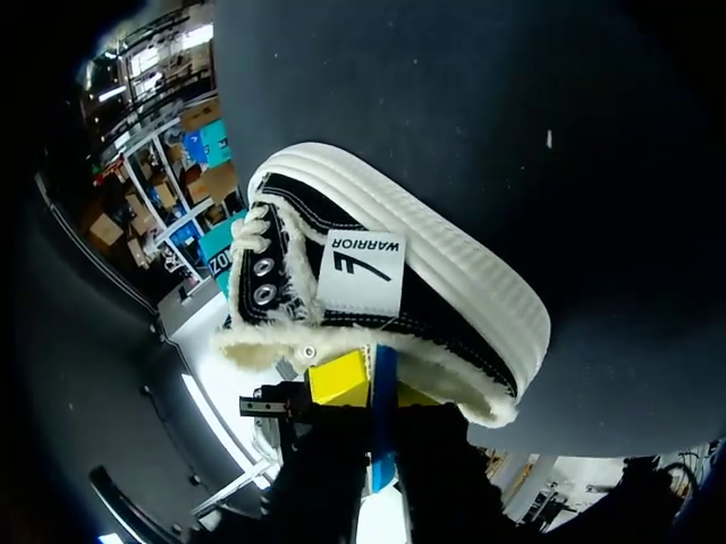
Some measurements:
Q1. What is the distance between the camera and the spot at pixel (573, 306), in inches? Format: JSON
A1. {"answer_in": 3.1}

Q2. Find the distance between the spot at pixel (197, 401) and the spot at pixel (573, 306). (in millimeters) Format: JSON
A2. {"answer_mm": 3825}

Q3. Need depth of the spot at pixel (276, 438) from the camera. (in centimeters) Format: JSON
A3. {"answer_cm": 18.7}

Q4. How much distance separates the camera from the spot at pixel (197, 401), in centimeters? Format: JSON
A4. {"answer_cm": 236.0}

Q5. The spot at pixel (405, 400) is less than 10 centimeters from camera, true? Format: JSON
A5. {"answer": true}

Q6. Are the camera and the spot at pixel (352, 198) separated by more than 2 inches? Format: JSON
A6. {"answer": true}

